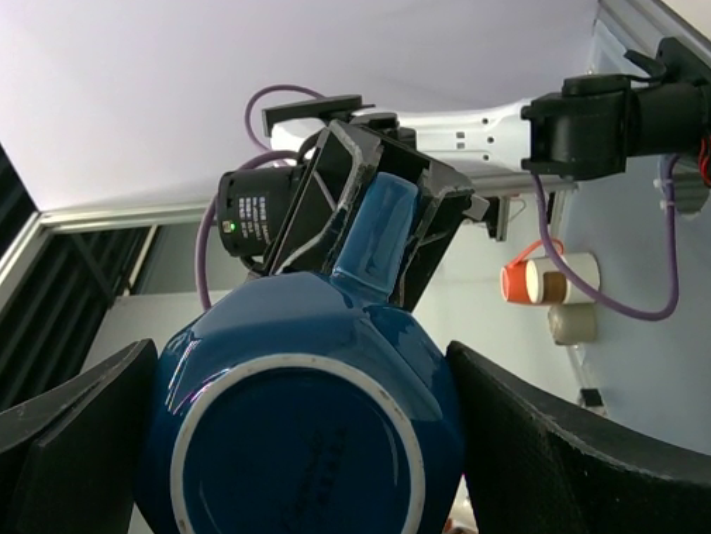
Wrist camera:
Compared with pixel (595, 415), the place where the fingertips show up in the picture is higher.
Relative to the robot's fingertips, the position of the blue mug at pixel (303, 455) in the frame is lower.
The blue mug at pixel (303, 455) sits 51 mm from the gripper's fingertips.
